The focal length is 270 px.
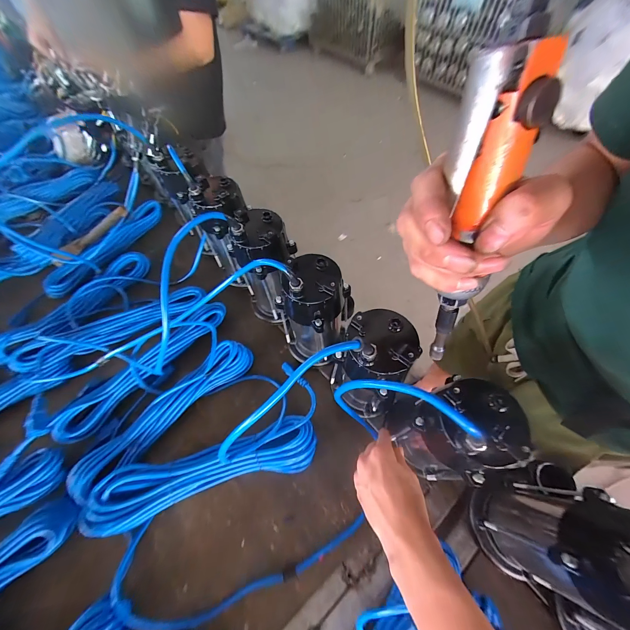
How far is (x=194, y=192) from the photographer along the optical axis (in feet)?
1.468

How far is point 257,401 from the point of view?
0.531m

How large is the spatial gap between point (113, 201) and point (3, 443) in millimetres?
637

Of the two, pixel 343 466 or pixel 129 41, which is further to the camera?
pixel 129 41

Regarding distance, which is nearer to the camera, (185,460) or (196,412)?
(185,460)

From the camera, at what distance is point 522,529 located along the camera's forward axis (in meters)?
0.356

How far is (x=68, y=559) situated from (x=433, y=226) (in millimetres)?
677

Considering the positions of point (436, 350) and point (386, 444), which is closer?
point (436, 350)

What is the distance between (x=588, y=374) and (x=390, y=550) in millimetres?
340

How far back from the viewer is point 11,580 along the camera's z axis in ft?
1.271

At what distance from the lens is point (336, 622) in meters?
0.366

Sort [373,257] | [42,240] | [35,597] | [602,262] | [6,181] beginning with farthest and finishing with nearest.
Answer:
1. [373,257]
2. [6,181]
3. [42,240]
4. [35,597]
5. [602,262]

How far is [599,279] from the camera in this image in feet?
0.965

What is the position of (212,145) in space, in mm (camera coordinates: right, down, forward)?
(-402, -663, 1051)

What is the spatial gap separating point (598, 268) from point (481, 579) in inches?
18.33

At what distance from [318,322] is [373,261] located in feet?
6.114

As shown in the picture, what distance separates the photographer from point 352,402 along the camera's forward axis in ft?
1.567

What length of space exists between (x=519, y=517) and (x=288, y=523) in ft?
1.086

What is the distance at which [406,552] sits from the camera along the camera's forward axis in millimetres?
255

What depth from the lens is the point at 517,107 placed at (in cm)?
12.8

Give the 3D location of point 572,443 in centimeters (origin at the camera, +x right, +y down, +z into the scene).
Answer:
(41.1, 20.5, 42.8)

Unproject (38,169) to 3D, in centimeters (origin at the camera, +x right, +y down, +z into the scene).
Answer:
(-87.2, -46.1, 84.7)

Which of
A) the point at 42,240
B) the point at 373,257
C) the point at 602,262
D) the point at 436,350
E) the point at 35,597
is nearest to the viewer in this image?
the point at 436,350
